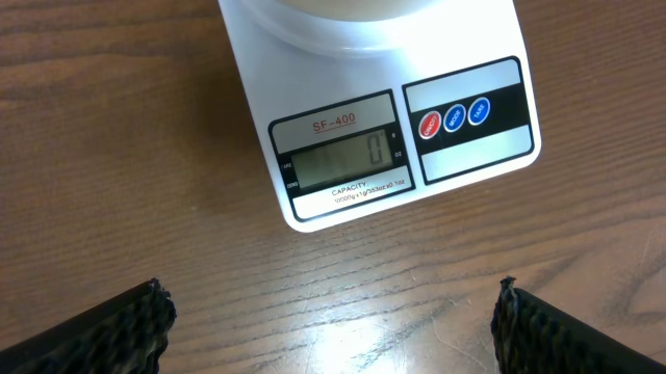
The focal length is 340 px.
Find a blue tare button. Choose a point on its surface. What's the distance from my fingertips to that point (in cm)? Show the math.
Where the fingertips would meet: at (332, 306), depth ≈ 9.5 cm
Blue tare button: at (480, 109), depth ≈ 18.5 cm
Forward = object depth - fingertip depth = 18.5 - 9.5 = 9.0 cm
Right of the fingertips ≈ 8.0 cm
Down from the fingertips ≈ -7.7 cm
Straight-line distance = sqrt(forward^2 + right^2 + down^2) = sqrt(9.0^2 + 8.0^2 + (-7.7)^2) = 14.3 cm
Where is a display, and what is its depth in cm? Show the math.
Position in the image: (348, 159)
Edges: (295, 173), (388, 147)
Size in the image = sqrt((388 - 295)^2 + (173 - 147)^2) = 97 px
Real size ≈ 5.2 cm
Depth = focal length * real size / size in the image = 340 * 5.2 / 97 = 18.2 cm
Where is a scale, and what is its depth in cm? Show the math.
Position in the image: (391, 99)
Edges: (254, 119), (523, 42)
Size in the image = sqrt((523 - 254)^2 + (119 - 42)^2) = 280 px
Real size ≈ 15.2 cm
Depth = focal length * real size / size in the image = 340 * 15.2 / 280 = 18.5 cm
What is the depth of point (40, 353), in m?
0.061
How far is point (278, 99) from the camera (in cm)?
17.3
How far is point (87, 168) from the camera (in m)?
0.187
